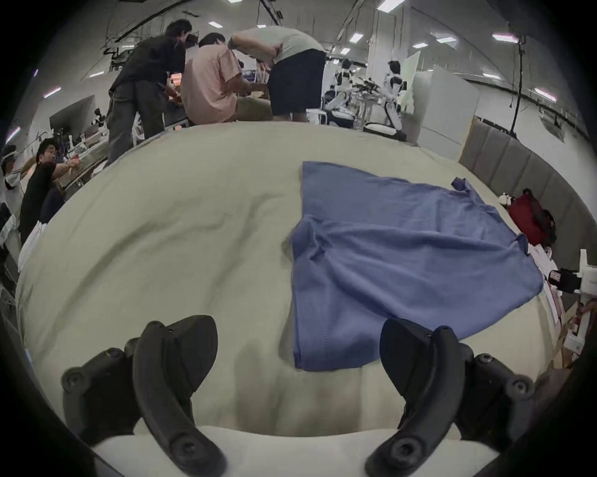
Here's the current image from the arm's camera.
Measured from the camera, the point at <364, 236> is 8 in away.
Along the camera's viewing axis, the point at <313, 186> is 11 in out.
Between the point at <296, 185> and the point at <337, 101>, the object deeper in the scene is the point at <337, 101>.
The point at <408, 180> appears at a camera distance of 14 in.
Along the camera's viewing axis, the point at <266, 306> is 5 in out.
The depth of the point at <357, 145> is 20 in.
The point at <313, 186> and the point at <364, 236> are 5 in apart.
